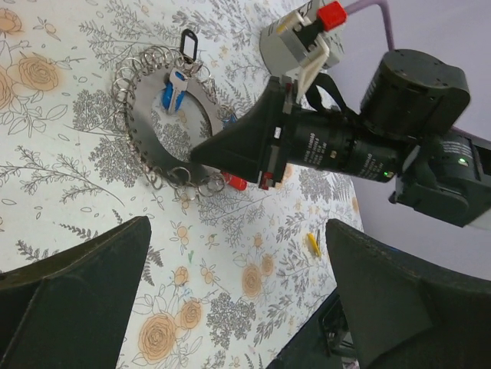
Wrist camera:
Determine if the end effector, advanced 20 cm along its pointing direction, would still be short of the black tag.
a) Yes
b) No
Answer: a
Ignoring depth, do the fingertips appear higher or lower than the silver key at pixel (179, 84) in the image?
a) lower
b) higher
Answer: a
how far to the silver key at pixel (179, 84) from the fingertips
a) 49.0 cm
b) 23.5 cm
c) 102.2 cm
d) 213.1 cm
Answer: b
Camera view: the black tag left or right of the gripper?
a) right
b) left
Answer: b
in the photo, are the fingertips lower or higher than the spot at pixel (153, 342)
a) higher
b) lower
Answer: a
